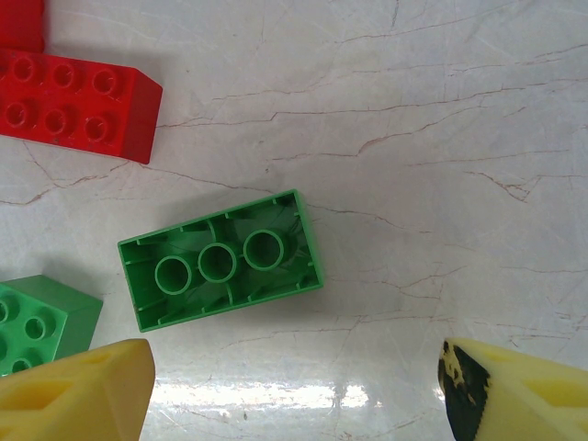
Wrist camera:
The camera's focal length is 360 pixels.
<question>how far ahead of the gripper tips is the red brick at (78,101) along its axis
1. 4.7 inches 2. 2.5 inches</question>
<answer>2.</answer>
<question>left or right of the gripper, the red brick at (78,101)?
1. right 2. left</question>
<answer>2.</answer>
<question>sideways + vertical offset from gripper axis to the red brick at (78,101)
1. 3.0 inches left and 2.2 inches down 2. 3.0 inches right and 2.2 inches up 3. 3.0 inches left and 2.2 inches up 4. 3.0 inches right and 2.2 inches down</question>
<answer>3.</answer>
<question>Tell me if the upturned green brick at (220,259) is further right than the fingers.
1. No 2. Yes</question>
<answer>1.</answer>
